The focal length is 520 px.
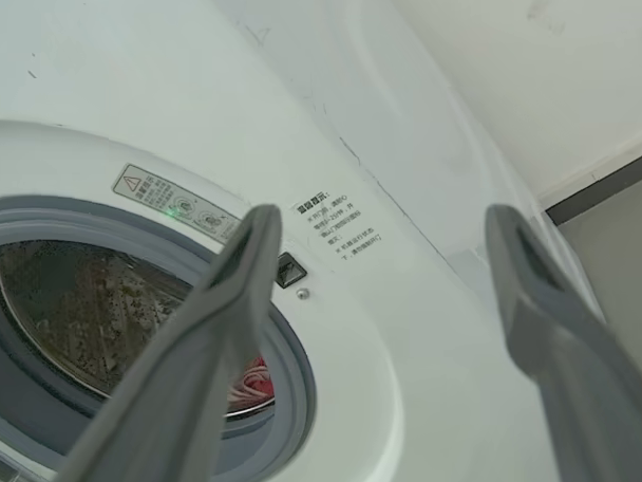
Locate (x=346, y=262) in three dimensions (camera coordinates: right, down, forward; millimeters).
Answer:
(17, 13, 330)

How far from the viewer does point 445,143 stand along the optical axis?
0.499 metres

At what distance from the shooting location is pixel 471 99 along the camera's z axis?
2.881 feet

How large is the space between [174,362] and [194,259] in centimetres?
30.3

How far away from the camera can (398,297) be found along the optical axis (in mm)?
340

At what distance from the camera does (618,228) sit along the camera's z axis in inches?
33.49

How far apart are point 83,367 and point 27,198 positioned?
1.020 ft

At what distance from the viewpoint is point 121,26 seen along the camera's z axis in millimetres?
268

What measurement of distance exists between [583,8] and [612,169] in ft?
0.957

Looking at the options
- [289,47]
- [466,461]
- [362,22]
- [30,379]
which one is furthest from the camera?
[30,379]

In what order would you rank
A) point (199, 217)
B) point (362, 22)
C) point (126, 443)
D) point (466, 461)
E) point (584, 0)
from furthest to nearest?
1. point (584, 0)
2. point (362, 22)
3. point (466, 461)
4. point (199, 217)
5. point (126, 443)

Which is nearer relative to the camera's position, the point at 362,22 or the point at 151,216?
the point at 151,216

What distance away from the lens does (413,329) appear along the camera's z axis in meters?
0.354

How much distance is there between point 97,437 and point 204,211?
0.288 m

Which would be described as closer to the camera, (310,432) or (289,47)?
(289,47)

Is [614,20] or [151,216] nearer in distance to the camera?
[151,216]

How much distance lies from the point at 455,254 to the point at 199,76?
0.631 ft

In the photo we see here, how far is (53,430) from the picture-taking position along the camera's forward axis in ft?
1.849

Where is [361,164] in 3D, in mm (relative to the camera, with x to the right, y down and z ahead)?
(23, -44, 294)

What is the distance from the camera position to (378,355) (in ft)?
1.297

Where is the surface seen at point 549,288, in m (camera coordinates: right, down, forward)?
(0.039, 0.008, 0.086)

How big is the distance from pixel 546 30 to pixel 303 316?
2.209ft

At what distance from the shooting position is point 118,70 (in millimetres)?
282
